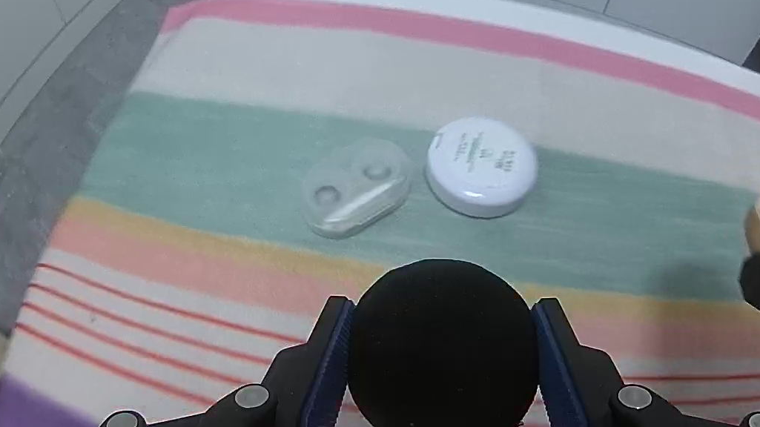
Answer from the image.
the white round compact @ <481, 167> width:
5.3 cm.
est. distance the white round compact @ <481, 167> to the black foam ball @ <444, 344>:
12.7 cm.
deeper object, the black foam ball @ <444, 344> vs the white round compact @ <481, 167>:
The white round compact.
